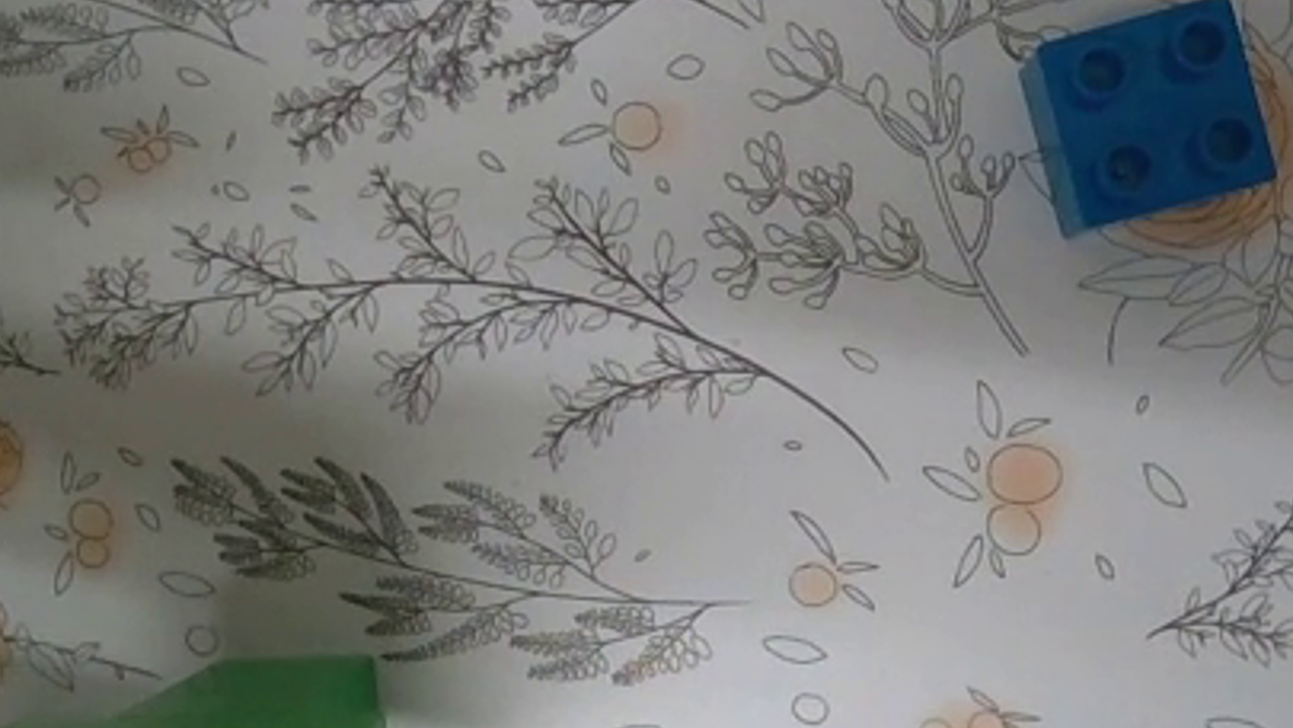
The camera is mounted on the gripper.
[request] Which way sideways should the lone blue brick at pixel [1150, 113] move so that it sits halfway across the photo horizontally?
A. right
B. left
[reply] B
[request] Is the width of the lone blue brick at pixel [1150, 113] over 6 cm?
A. Yes
B. No
[reply] B
